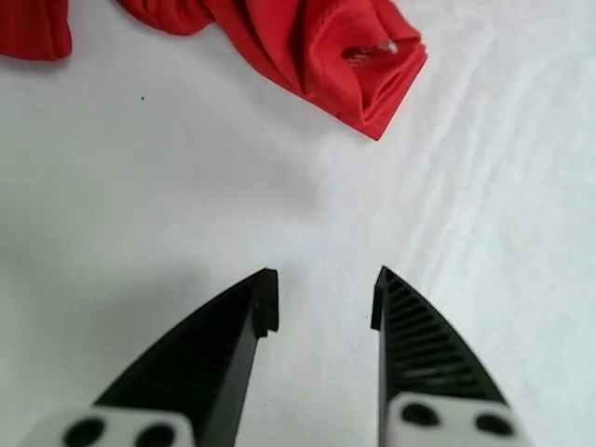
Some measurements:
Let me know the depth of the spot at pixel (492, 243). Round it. 15 cm
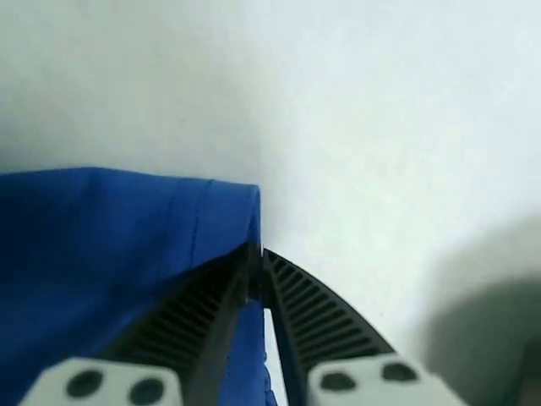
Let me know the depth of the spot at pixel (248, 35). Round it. 11 cm
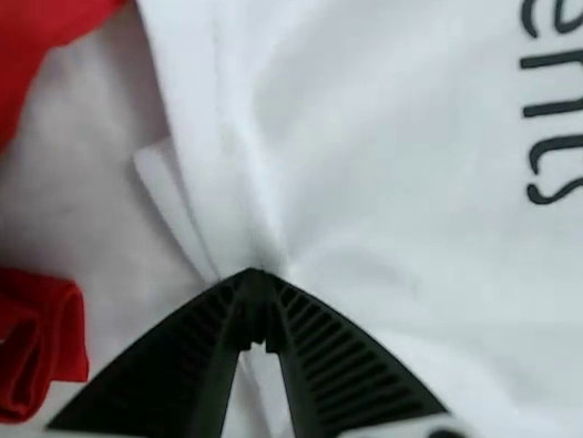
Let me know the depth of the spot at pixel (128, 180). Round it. 11 cm
